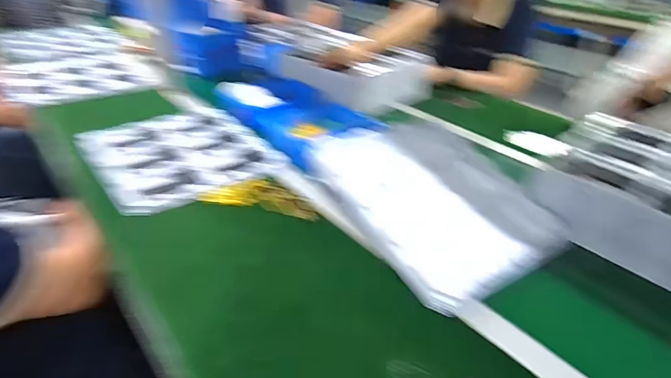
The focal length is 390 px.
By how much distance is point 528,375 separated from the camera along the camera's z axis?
1.398ft

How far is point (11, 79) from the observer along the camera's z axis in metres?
1.037

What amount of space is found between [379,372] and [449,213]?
285 mm

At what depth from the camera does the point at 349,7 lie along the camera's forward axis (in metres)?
1.736

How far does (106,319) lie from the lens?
0.586m

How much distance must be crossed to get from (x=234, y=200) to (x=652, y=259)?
0.634 metres

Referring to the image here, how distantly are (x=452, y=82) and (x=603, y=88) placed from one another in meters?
0.429

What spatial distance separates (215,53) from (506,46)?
935 millimetres

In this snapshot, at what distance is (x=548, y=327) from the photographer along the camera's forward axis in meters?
0.662

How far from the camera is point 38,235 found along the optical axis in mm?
592

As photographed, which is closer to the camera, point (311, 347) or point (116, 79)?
point (311, 347)

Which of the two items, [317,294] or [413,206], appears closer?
[317,294]

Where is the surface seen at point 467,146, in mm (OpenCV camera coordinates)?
(235, -76, 702)

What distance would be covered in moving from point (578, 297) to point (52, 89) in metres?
1.276

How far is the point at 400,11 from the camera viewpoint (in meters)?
1.386

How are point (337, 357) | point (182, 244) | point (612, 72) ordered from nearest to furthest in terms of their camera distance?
point (337, 357)
point (182, 244)
point (612, 72)

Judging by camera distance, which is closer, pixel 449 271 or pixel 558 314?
pixel 449 271

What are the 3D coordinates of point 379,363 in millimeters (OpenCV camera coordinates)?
(48, 192, 435)

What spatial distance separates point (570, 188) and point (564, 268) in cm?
12.9

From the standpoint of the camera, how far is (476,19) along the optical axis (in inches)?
49.05

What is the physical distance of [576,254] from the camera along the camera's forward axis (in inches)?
24.39

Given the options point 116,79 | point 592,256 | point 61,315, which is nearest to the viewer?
point 61,315

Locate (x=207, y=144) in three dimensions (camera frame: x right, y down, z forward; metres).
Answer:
(-0.266, -0.092, 0.818)
